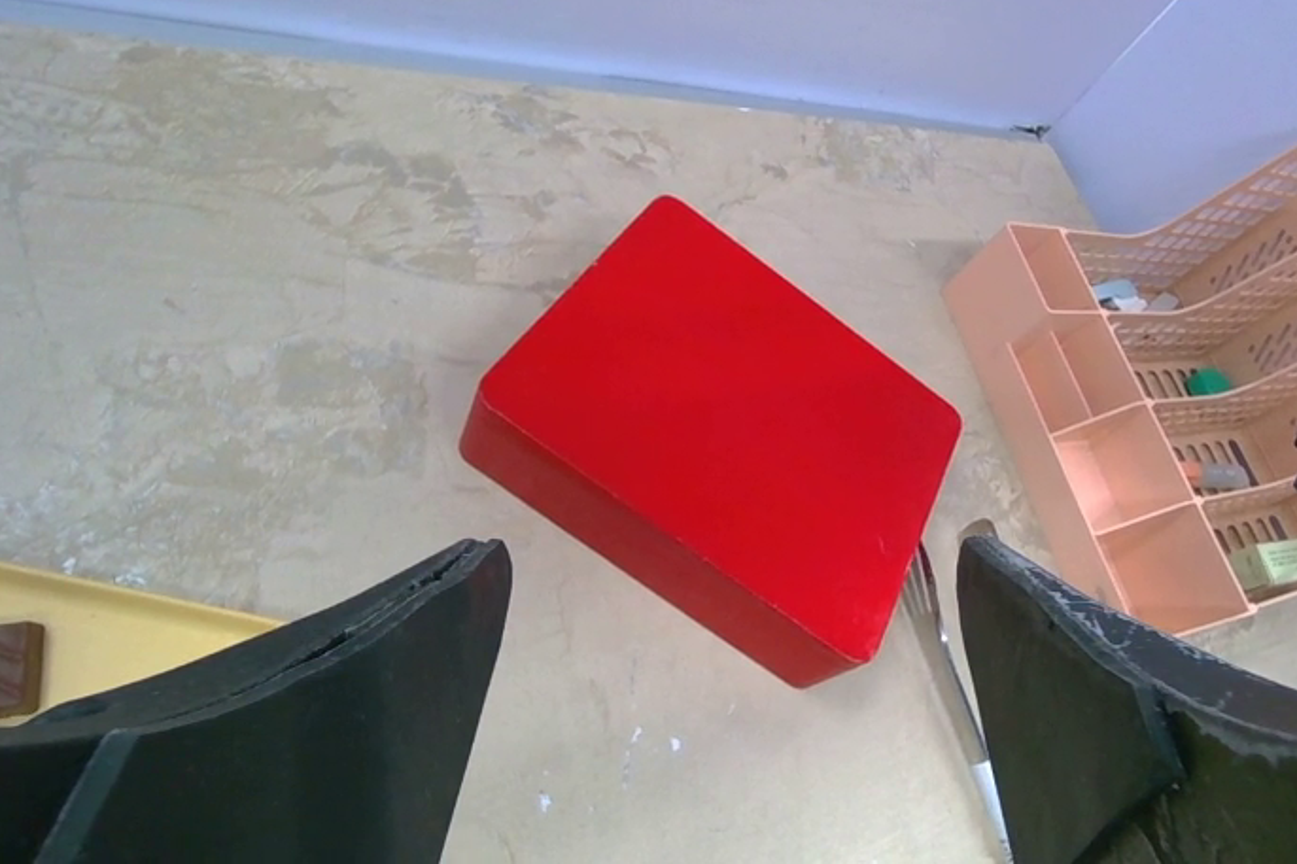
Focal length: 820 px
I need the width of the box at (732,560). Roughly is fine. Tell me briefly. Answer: Close to 24 cm.
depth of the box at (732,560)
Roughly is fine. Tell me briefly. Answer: Its depth is about 41 cm.
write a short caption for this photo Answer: a red box on a scuffed tabletop, seen between two gripper fingers.
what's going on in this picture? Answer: a gripper with two dark fingers is over a worn beige surface with a red box, a fork, a peach plastic organizer and part of a yellow tray on it.
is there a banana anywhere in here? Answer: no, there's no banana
